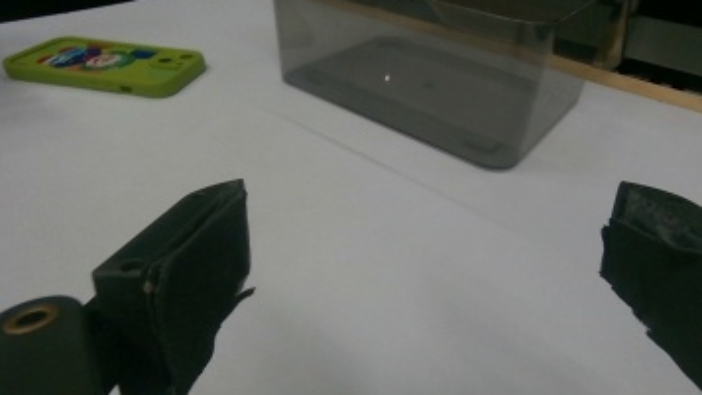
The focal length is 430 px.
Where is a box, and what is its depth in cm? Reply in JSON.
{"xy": [427, 32], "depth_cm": 26.3}
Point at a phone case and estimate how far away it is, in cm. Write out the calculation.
Position in the image: (144, 69)
Endpoints: (17, 55), (195, 76)
Size in pixels = √((195 - 17)² + (76 - 55)²) = 179 px
Real size ≈ 15.8 cm
Distance from the camera = focal length × real size / size in pixels = 430 × 15.8 / 179 = 38.0 cm
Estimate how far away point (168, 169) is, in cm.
27.1
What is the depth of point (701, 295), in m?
0.066
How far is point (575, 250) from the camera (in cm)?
23.0
